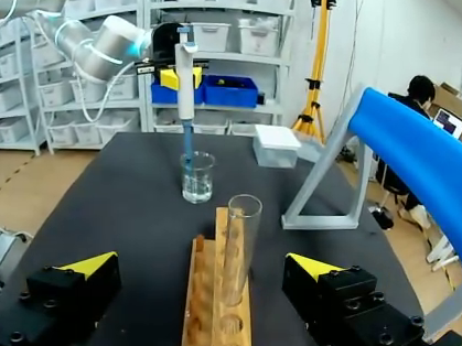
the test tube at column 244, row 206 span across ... 2 centimetres
